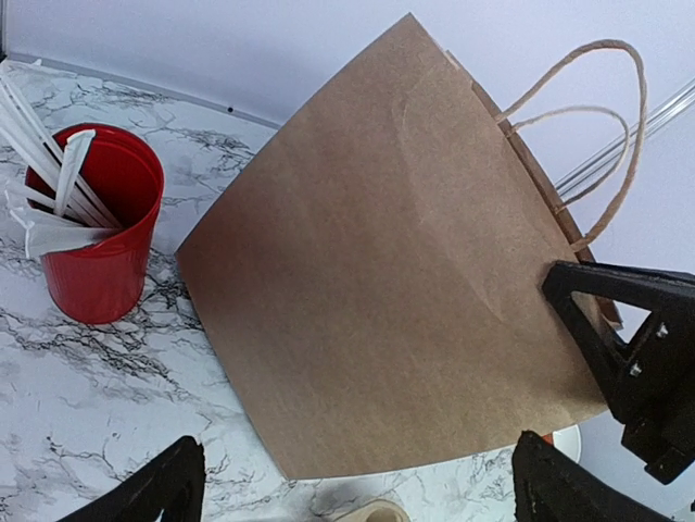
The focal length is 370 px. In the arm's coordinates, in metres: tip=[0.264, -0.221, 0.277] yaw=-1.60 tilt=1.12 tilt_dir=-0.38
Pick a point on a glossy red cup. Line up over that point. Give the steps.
Glossy red cup: pixel (95, 282)
Where the gripper would land: (190, 463)
Error right in the image ≈ -0.111 m
Error up in the image ≈ 0.111 m
Image right, in the arm's axes = (cos(yaw), sin(yaw)) = (cos(-1.60), sin(-1.60)) = (-0.029, -1.000)
Image up, in the arm's axes = (-sin(yaw), cos(yaw)) = (1.000, -0.029)
Move = error right × image right + error up × image up = -0.111 × (-0.029, -1.000) + 0.111 × (1.000, -0.029) = (0.114, 0.108) m
Target = tip + move = (0.264, -0.221) + (0.114, 0.108) = (0.378, -0.113) m
Length of the move = √(0.114² + 0.108²) = 0.157 m
Lined up before moving (within 0.02 m)? 0.157 ≥ 0.02, so no
